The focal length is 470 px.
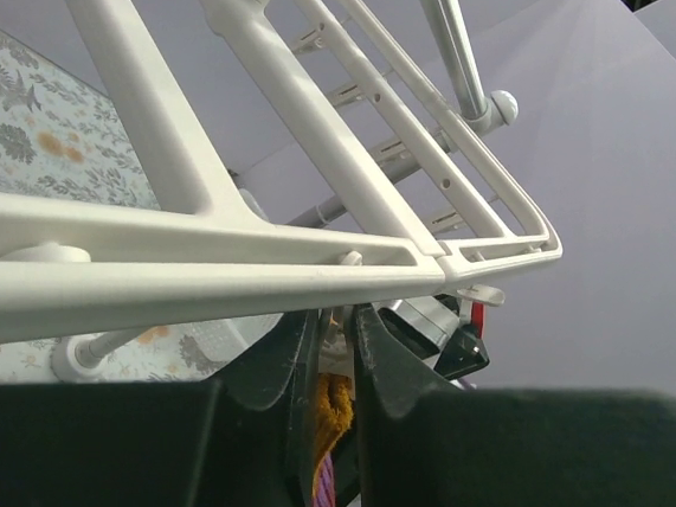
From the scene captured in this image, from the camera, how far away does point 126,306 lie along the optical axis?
72mm

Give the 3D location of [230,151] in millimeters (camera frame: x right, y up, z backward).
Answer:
(-272, 259, -1170)

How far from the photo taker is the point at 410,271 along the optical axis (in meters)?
0.141

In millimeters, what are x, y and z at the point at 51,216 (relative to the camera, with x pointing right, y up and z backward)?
(-41, 5, -66)

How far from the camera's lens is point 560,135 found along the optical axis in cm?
89.9

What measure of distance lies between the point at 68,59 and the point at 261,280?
91.3cm

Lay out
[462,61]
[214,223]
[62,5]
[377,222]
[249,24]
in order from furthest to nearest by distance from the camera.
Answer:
1. [62,5]
2. [462,61]
3. [249,24]
4. [377,222]
5. [214,223]

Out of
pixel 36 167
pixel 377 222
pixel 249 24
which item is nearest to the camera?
pixel 377 222

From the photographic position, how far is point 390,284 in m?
0.132

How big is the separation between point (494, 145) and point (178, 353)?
28.56 inches

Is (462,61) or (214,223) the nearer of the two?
(214,223)

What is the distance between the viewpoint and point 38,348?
1.779 feet

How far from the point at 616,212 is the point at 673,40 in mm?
787

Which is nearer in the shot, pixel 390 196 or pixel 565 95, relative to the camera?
pixel 390 196

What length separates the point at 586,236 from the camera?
0.837m

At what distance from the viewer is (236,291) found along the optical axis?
89 mm

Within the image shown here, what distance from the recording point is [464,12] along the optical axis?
97.2 centimetres

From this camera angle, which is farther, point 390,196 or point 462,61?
point 462,61

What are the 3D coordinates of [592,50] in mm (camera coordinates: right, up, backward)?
(511, 407, -916)

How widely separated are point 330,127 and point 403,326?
5.08 inches

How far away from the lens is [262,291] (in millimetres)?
95

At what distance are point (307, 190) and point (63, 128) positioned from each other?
21.90 inches

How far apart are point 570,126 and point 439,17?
29.86 inches
